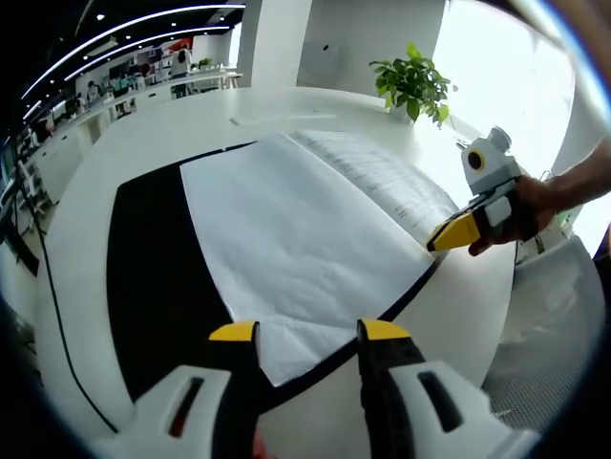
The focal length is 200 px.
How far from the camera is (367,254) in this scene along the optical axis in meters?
0.178

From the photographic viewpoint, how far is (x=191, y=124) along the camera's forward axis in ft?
1.212

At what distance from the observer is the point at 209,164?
0.250 meters

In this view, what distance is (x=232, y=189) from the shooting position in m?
0.217

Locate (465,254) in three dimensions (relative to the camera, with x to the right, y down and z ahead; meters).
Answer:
(0.210, 0.033, 0.208)

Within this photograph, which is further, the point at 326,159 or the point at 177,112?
the point at 177,112

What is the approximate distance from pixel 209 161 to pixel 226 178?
0.199 feet

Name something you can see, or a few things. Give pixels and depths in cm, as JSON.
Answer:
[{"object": "blank page", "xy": [297, 240], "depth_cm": 18.0}]

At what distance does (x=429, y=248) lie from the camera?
0.542 ft

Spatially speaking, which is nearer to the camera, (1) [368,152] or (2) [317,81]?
(1) [368,152]

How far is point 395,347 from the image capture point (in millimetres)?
70

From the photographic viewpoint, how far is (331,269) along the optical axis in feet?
0.538

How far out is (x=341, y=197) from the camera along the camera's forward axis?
0.740 feet

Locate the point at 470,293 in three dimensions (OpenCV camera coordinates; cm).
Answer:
(18.6, 7.2, 16.7)

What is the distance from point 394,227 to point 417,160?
0.294m

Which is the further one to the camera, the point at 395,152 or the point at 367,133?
the point at 367,133

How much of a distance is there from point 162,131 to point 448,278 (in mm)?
599

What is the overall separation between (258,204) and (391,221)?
0.480ft
